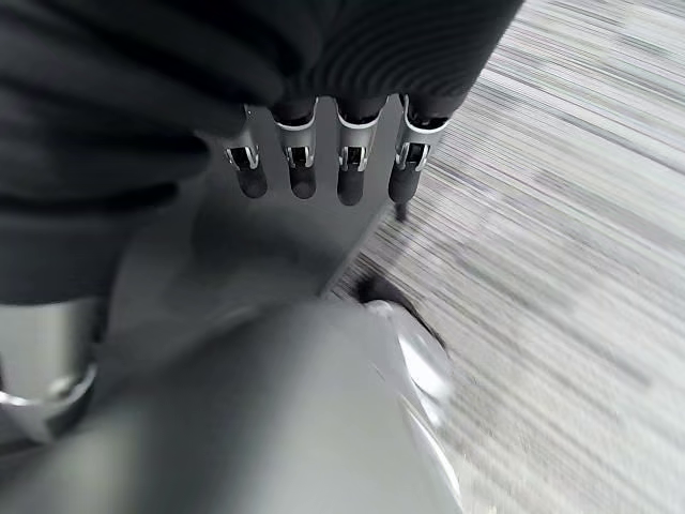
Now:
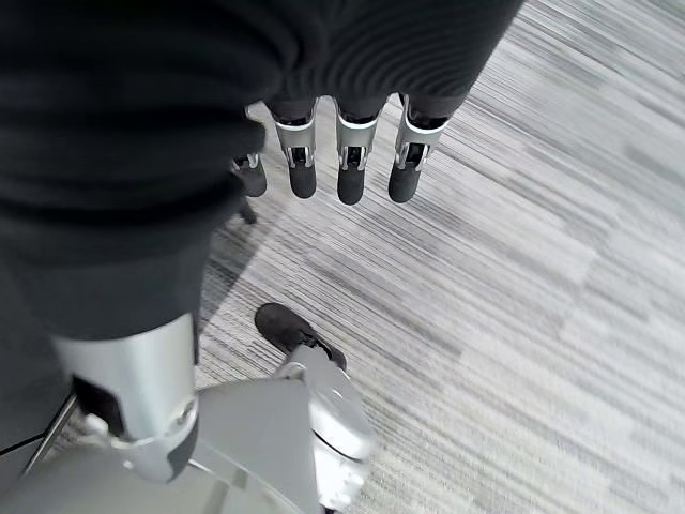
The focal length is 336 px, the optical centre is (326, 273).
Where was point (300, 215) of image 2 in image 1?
[450, 213]
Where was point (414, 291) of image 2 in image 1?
[577, 297]
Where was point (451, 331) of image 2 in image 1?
[622, 344]
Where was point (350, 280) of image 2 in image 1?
[502, 280]
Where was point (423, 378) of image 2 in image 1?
[585, 392]
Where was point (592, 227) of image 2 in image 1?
out of view
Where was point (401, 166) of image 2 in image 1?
on the gripper
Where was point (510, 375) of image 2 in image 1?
out of view
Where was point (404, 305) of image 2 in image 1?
[564, 311]
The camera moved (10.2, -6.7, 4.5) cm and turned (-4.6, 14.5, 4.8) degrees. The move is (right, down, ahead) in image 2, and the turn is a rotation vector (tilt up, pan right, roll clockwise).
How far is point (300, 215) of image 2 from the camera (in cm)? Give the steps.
In image 1: (450, 213)
Lens distortion: small
Without the rotation = (450, 213) rotated by (4.6, -14.5, -4.8) degrees = (355, 182)
Shift in x = 355 - 300 = 55 px
Pixels from centre = 355 - 326 = 29 px
Depth = (focal length × move right - pixels from centre × move ahead) / shift = (336 × 10.2 - 29 × 4.5) / 55 = (3427.2 - 130.5) / 55 = 3296.7 / 55 = 59.9 cm
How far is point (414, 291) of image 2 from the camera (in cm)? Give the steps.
In image 1: (577, 297)
Lens distortion: small
Without the rotation = (577, 297) rotated by (4.6, -14.5, -4.8) degrees = (463, 253)
Shift in x = 463 - 414 = 49 px
Pixels from centre = 463 - 326 = 137 px
Depth = (focal length × move right - pixels from centre × move ahead) / shift = (336 × 10.2 - 137 × 4.5) / 49 = (3427.2 - 616.5) / 49 = 2810.7 / 49 = 57.4 cm
